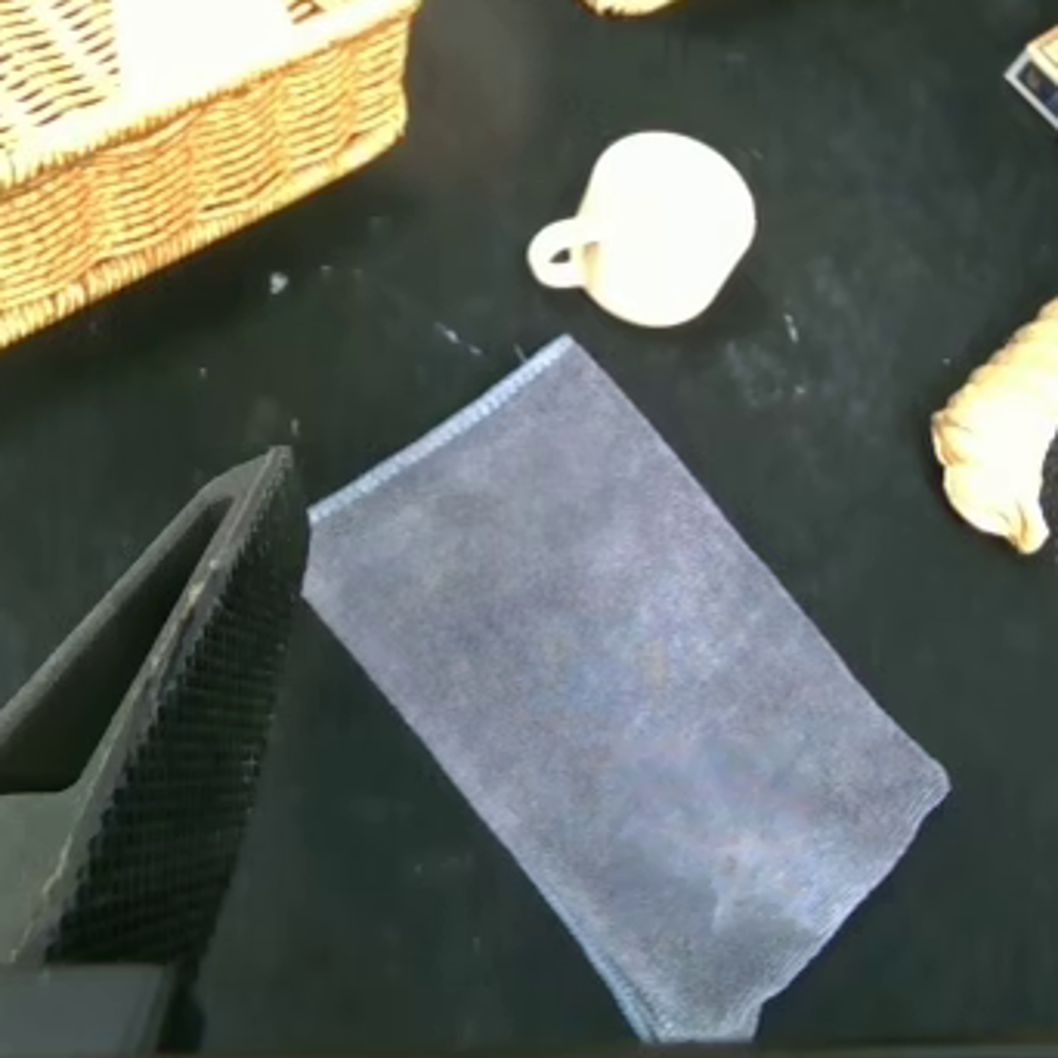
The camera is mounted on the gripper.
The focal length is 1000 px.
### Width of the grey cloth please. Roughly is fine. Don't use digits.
eleven centimetres

